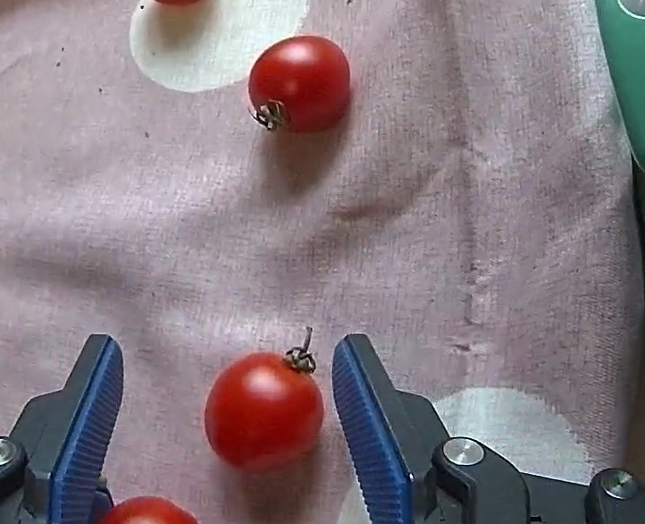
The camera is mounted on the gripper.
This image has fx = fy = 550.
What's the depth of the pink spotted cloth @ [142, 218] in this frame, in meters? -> 0.164 meters
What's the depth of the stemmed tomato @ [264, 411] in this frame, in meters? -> 0.123 meters
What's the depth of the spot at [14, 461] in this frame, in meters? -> 0.070 meters
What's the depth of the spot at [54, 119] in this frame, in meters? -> 0.180 meters
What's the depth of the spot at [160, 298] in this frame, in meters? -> 0.156 meters
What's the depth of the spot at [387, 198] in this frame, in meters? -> 0.146 meters
